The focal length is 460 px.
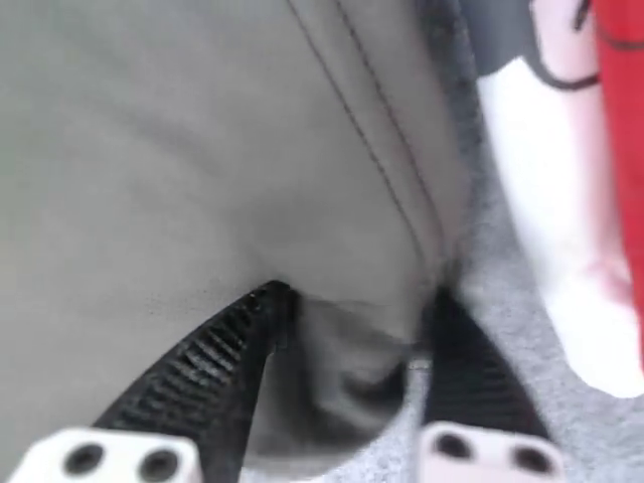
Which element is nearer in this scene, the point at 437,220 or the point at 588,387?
the point at 437,220

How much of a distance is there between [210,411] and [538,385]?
102 millimetres

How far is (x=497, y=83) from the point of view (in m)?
0.083

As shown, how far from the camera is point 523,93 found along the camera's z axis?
81 millimetres

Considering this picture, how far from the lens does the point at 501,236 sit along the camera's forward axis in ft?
0.369

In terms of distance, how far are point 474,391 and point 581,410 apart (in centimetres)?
8.1

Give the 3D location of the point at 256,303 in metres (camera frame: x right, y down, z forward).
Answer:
(-0.016, 0.017, 0.119)

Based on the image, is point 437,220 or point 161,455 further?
point 437,220

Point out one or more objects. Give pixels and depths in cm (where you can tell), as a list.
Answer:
- olive shirt [182,151]
- red shirt [625,100]: 7.0 cm

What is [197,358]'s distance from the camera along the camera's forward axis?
0.099 meters

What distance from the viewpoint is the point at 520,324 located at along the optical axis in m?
0.127

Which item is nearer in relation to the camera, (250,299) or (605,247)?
(605,247)

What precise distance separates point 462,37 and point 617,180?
39 mm

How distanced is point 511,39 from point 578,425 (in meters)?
0.129

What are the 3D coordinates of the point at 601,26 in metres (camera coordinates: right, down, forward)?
(0.043, -0.032, 0.069)

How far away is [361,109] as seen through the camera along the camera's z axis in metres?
0.096

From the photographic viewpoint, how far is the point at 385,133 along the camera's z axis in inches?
3.85

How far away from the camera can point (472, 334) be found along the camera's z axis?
106mm
